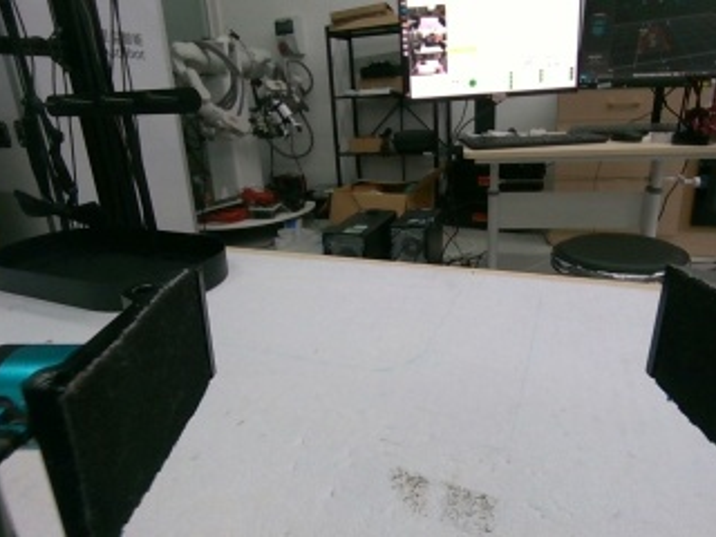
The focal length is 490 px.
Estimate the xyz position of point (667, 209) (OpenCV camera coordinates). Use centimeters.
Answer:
(153.0, -29.3, 232.3)

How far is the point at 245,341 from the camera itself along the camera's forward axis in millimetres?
383

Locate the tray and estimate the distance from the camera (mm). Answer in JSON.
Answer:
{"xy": [106, 269], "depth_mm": 577}

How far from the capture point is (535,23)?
62.91 inches

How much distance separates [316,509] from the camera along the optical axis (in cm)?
22.1

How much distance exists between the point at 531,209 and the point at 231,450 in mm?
1741

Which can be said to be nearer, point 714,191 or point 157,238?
point 157,238

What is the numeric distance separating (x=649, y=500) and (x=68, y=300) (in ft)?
1.609

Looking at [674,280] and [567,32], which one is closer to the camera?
[674,280]

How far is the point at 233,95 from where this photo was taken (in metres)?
2.935

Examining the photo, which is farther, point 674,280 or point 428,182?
point 428,182

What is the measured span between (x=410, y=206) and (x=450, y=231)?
387 millimetres

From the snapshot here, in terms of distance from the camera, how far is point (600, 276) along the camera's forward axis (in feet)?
3.580

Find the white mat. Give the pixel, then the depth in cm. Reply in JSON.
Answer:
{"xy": [441, 379], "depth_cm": 31.4}

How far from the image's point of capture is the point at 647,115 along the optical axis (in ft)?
7.099

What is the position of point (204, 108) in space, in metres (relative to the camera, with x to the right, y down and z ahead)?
(-0.864, -0.906, 2.782)

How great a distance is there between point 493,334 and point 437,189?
2704mm

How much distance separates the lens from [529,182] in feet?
8.770

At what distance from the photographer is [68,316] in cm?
45.2
